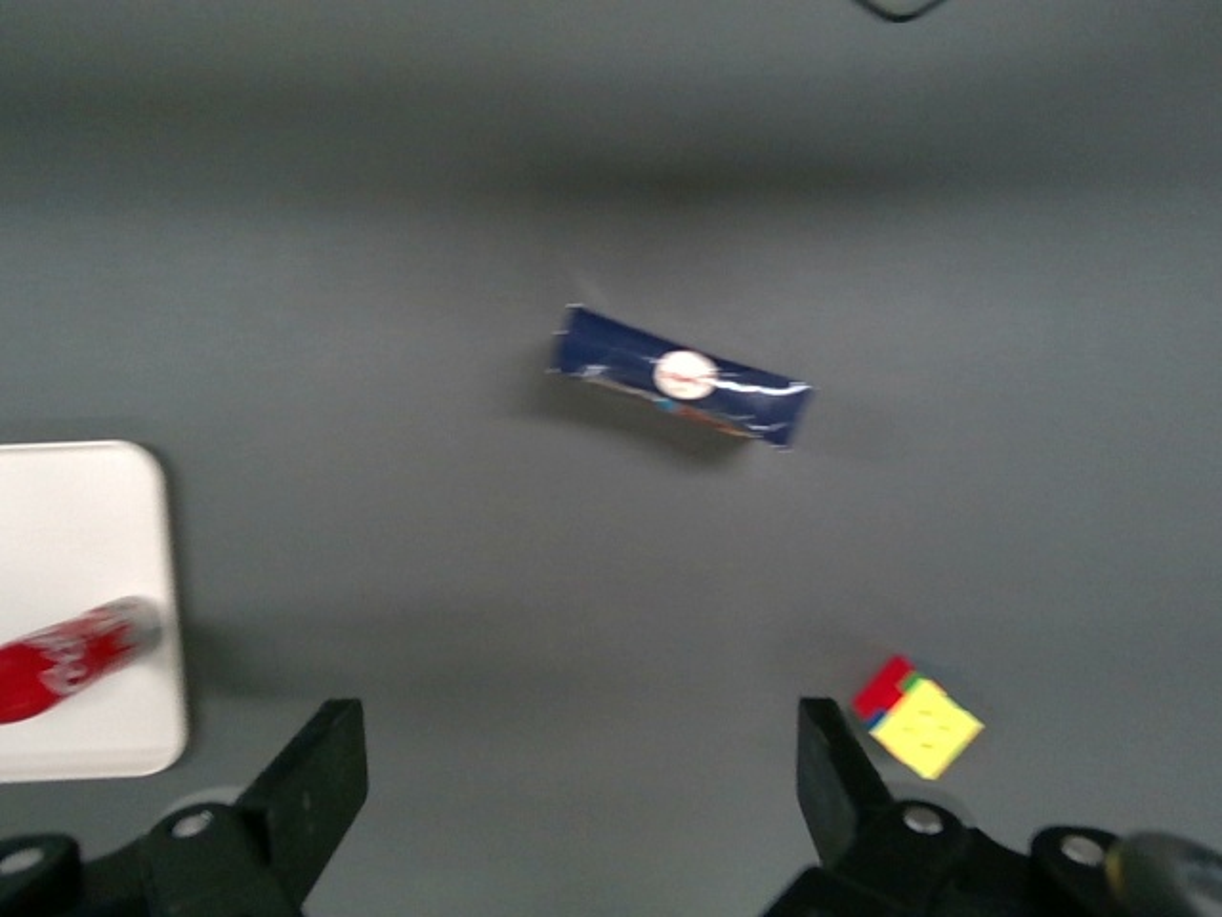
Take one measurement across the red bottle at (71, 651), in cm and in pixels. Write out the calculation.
Real span ≈ 4.9 cm
Endpoints: (60, 624), (86, 687)
Span in pixels = √((86 − 60)² + (687 − 624)²) = 68 px
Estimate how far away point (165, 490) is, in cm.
57.6
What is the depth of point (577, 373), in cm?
44.8
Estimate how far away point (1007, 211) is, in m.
0.560
